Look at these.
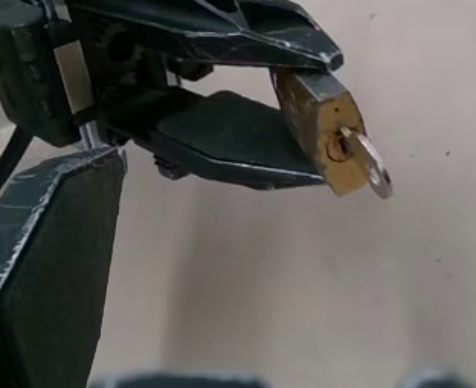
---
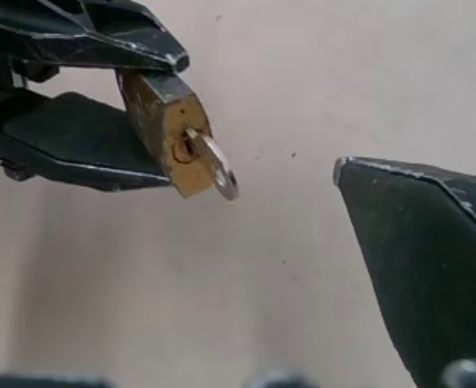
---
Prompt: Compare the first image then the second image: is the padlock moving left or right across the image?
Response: Left.

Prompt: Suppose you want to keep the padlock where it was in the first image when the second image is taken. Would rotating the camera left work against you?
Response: No.

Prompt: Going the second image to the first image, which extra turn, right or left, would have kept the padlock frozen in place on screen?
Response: Right.

